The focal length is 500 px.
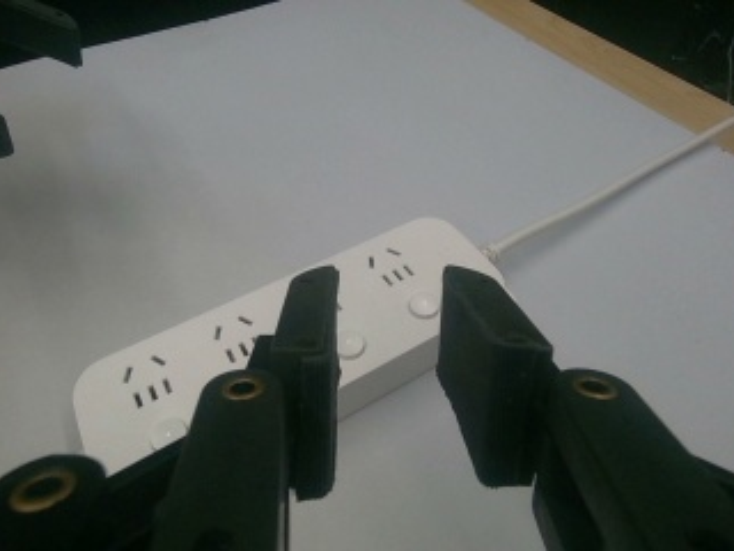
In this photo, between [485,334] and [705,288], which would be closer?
[485,334]

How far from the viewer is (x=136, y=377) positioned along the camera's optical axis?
211 millimetres

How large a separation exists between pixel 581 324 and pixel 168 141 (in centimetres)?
30.5

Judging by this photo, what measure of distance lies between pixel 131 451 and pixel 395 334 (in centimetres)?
12.1

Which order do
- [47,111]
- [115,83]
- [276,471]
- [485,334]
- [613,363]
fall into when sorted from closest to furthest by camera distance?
[276,471] < [485,334] < [613,363] < [47,111] < [115,83]

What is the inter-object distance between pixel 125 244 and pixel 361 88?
9.08 inches

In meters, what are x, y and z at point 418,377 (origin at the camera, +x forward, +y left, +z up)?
(0.254, -0.026, -0.052)

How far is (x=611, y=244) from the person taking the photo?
0.316 metres

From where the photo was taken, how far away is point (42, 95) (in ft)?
1.287

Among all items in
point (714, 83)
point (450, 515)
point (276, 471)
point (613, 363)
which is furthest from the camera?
point (714, 83)

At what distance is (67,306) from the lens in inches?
10.56

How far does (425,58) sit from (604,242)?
0.239m

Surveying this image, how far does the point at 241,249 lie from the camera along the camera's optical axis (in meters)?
0.301

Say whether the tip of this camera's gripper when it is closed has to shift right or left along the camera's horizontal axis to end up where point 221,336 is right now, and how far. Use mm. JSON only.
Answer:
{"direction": "left", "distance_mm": 69}

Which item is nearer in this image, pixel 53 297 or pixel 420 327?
pixel 420 327

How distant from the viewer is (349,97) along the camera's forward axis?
407mm

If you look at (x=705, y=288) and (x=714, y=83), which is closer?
(x=705, y=288)

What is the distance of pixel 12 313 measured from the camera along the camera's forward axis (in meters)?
0.263

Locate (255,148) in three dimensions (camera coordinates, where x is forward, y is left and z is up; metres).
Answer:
(0.361, 0.082, 0.093)

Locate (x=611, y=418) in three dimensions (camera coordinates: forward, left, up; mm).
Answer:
(66, -31, -19)

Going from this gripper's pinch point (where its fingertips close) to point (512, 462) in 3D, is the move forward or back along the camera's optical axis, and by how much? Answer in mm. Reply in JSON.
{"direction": "back", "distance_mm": 32}

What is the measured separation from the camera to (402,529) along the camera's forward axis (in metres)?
0.209

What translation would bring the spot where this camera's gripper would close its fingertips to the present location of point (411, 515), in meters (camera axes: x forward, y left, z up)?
(0.100, -0.017, -0.096)

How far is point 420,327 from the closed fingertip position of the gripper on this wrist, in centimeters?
12.5

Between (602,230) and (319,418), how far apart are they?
0.297 meters

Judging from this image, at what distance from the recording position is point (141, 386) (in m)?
0.208

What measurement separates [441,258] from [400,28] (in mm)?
322
